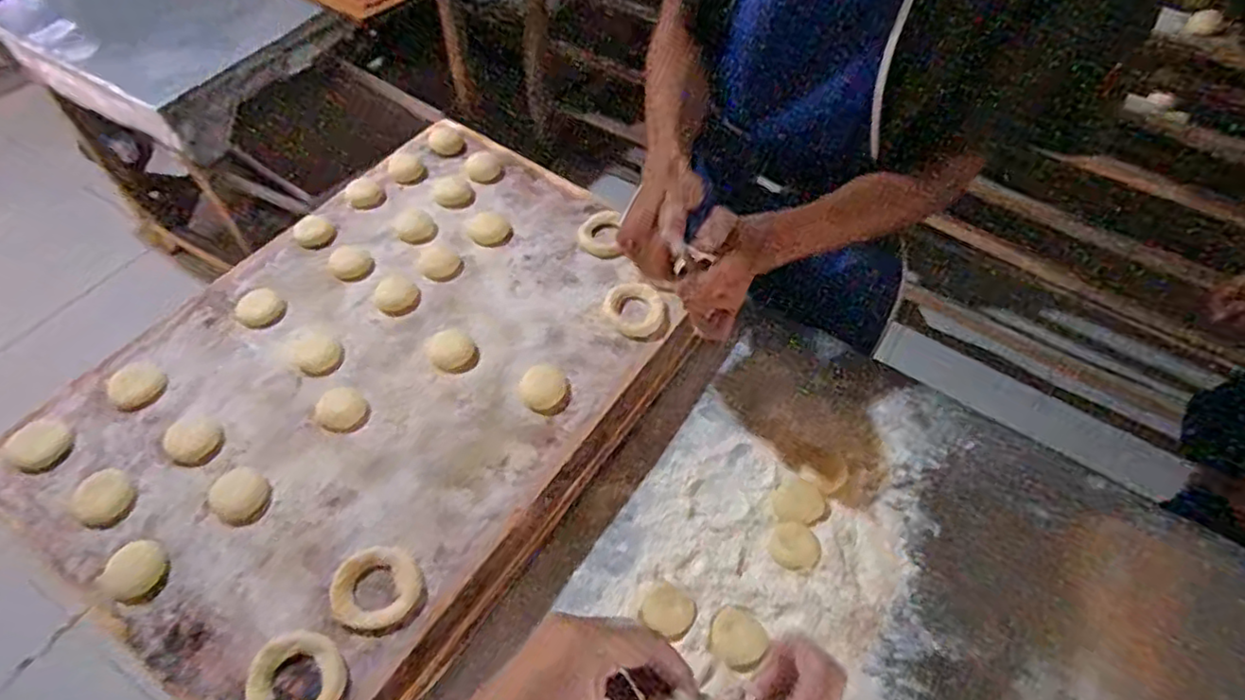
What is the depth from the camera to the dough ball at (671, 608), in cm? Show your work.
Edges: (645, 595), (692, 625)
True size across the line of sight ≈ 4.7 cm
Size in pixels = √((692 - 645)² + (625 - 595)²) = 56 px
Focal length ≈ 660 px
Distance from the camera = focal length · true size / size in pixels = 660 · 4.7 / 56 = 55.4 cm
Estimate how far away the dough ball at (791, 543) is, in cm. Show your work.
Edges: (767, 547), (821, 547)
True size across the line of sight ≈ 4.9 cm
Size in pixels = 821 - 767 = 54 px
Distance from the camera = focal length · true size / size in pixels = 660 · 4.9 / 54 = 59.9 cm
